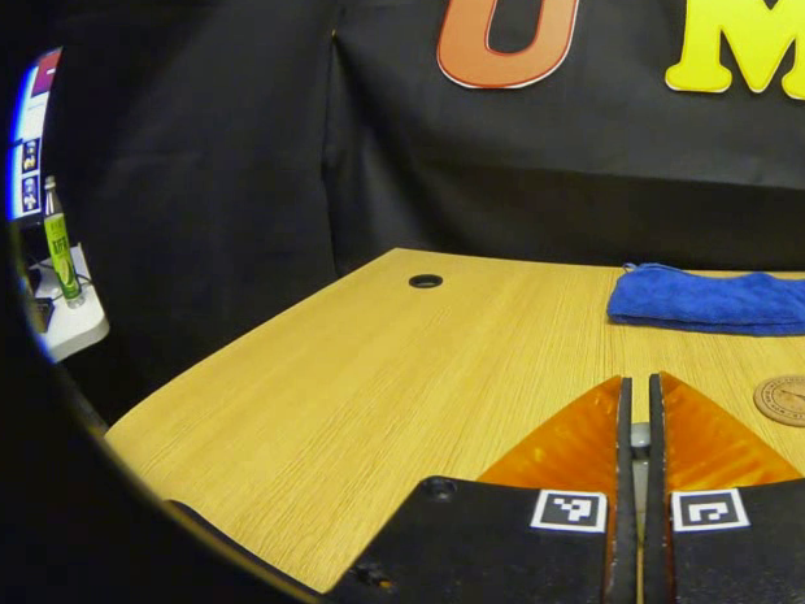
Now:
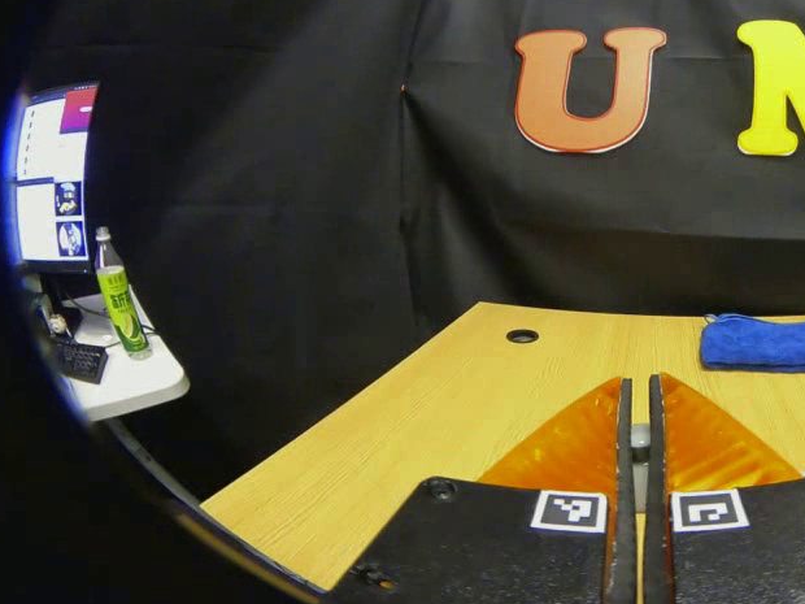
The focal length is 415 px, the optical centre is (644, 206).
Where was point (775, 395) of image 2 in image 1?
[687, 357]
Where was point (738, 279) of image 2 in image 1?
[662, 227]
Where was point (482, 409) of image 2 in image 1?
[359, 351]
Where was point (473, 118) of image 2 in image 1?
[397, 59]
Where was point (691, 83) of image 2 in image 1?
[620, 18]
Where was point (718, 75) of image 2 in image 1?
[649, 10]
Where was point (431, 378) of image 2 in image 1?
[322, 319]
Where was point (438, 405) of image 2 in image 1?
[319, 345]
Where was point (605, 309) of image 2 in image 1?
[522, 258]
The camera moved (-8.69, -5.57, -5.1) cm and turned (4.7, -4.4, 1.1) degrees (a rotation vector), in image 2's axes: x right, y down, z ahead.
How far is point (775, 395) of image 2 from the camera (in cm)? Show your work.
Match in image 1: (687, 357)
Lens distortion: too large to triangulate
Estimated depth ~ 46.3 cm
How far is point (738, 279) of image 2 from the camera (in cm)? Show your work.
Match in image 1: (662, 227)
Lens distortion: too large to triangulate
Estimated depth ~ 72.7 cm
